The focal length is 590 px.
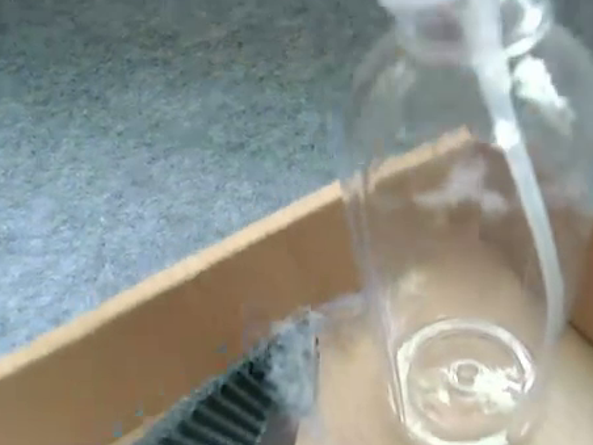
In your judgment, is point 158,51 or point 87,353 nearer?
point 87,353

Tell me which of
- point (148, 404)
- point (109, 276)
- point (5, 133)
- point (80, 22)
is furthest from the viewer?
point (80, 22)

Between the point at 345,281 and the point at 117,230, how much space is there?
0.315ft

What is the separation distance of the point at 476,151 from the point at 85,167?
0.20 m

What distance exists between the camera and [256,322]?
6.47 inches

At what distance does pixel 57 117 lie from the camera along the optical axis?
0.28 meters

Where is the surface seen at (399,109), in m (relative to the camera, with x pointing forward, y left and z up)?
(0.087, -0.015, 0.017)

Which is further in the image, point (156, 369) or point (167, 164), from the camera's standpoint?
point (167, 164)

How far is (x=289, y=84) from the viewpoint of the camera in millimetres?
263

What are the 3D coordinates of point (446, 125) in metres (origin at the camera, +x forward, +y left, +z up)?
(0.086, -0.022, 0.014)

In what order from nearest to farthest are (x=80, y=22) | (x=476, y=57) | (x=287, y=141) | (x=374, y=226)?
(x=476, y=57) → (x=374, y=226) → (x=287, y=141) → (x=80, y=22)

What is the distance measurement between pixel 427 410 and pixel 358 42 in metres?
0.18

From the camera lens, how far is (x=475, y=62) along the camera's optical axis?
0.08m

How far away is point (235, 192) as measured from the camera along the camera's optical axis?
223 millimetres

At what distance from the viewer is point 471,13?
75 mm

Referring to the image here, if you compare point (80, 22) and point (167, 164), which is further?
point (80, 22)

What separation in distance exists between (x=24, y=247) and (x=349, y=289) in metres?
0.13

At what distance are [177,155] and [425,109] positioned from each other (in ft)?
0.57

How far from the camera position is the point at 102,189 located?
0.24 meters

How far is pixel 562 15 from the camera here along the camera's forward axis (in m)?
0.26

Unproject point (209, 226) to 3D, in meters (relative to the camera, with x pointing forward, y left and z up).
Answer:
(0.214, 0.031, -0.001)

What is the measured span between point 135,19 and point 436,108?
28.9cm

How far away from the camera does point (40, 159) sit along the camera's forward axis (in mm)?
263
